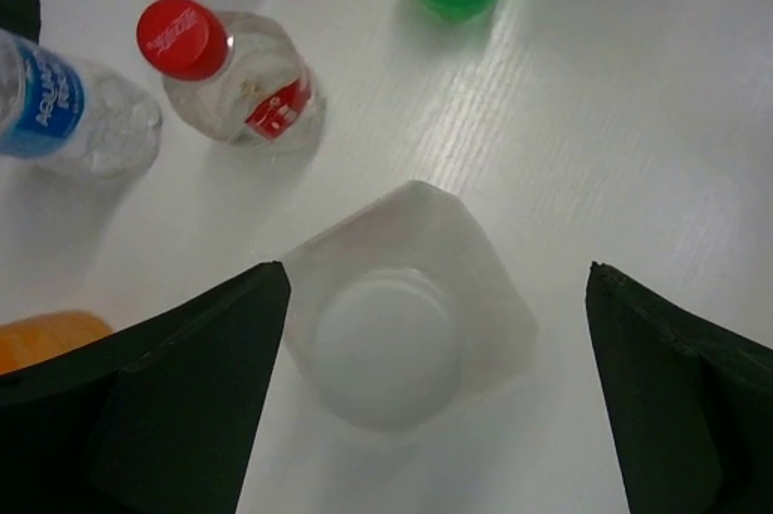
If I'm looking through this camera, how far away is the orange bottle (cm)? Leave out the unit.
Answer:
29.9
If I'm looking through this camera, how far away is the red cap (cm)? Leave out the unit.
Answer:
21.5
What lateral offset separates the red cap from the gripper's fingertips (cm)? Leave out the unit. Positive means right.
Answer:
-9.5
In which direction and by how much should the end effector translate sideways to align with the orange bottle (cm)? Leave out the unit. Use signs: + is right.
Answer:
-21.7
